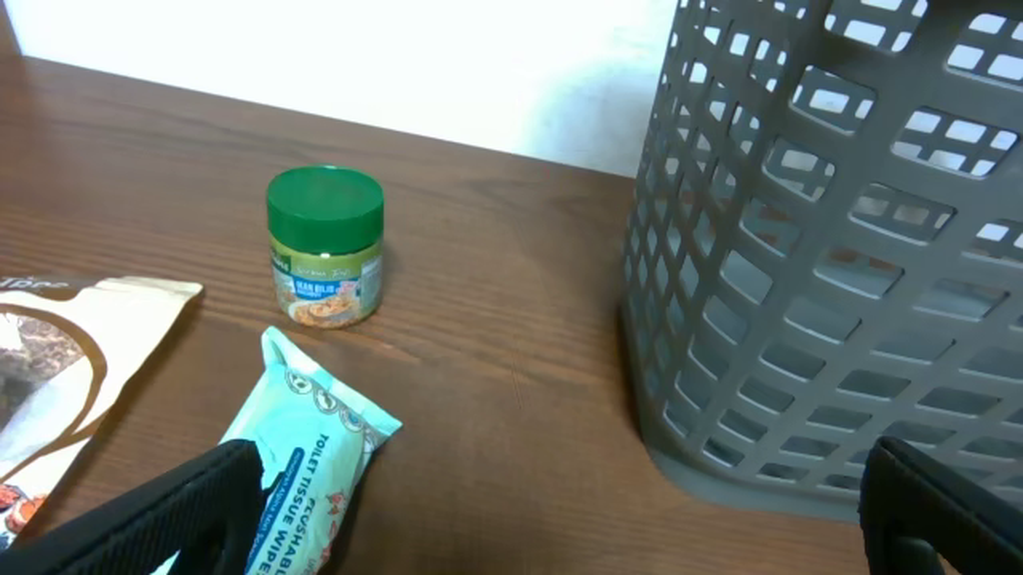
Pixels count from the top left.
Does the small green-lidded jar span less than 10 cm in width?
Yes.
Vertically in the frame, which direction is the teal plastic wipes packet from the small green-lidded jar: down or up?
Down.
